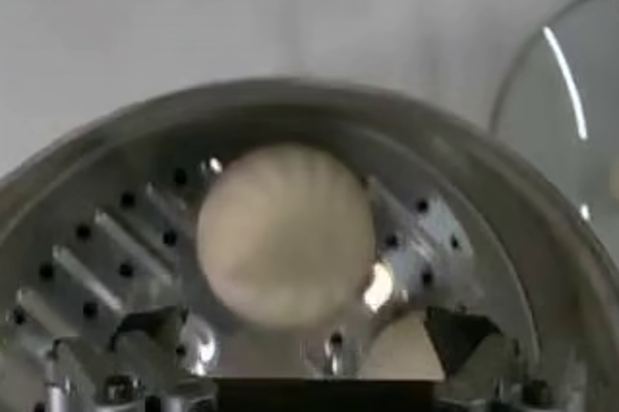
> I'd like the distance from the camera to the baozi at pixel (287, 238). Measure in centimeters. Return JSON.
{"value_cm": 24.6}
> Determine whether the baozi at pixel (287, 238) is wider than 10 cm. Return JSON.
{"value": false}
